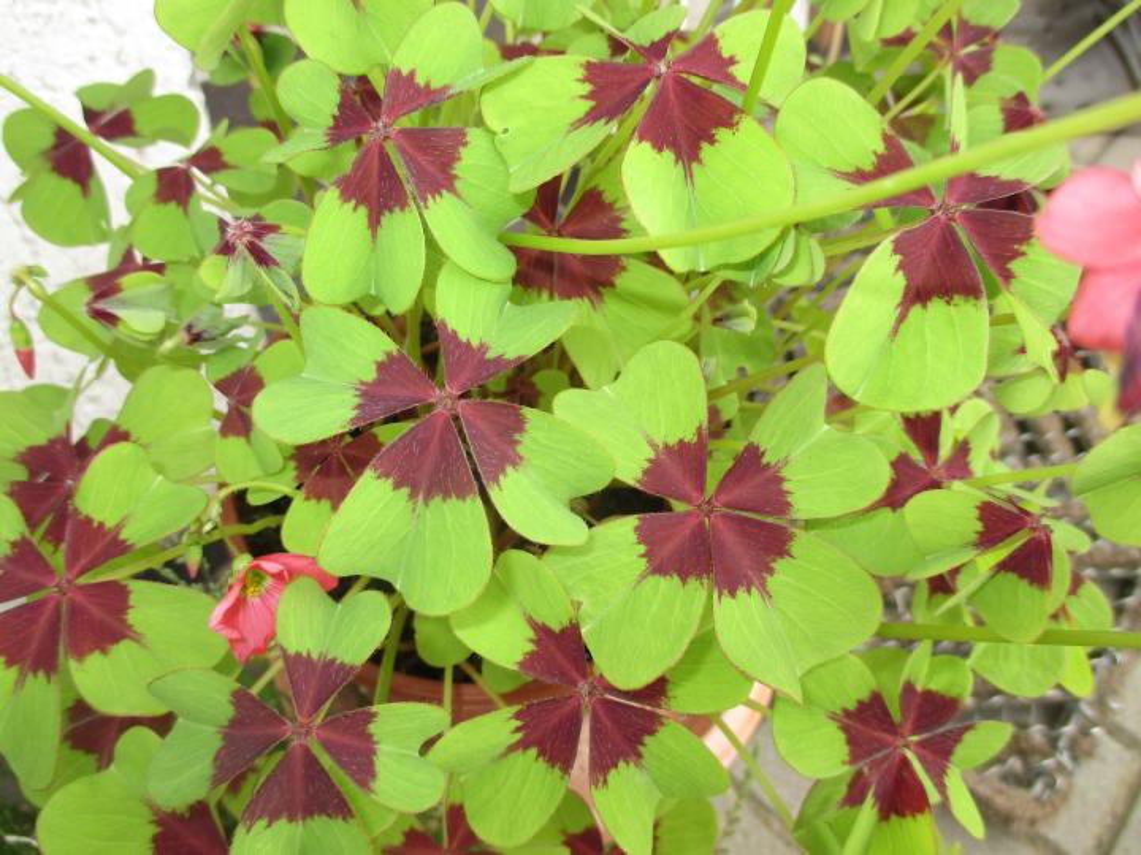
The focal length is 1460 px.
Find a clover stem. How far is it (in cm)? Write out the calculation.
Location: (1022, 475)
Edges: (962, 483), (1076, 467)
Span in the image = sqrt((1076 - 962)^2 + (483 - 467)^2) = 115 px
True span ≈ 2.3 cm
Depth = focal length * true span / span in the image = 1460 * 2.3 / 115 = 29.2 cm
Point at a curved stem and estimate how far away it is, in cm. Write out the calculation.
Location: (756, 773)
Edges: (715, 716), (791, 827)
Span in the image = sqrt((791 - 715)^2 + (827 - 716)^2) = 135 px
True span ≈ 2.9 cm
Depth = focal length * true span / span in the image = 1460 * 2.9 / 135 = 31.4 cm
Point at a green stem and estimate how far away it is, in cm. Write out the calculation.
Location: (179, 550)
Edges: (91, 578), (282, 516)
Span in the image = sqrt((282 - 91)^2 + (578 - 516)^2) = 201 px
True span ≈ 4.1 cm
Depth = focal length * true span / span in the image = 1460 * 4.1 / 201 = 29.8 cm
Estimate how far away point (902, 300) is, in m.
0.26
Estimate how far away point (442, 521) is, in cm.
26.4
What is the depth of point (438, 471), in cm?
26.7
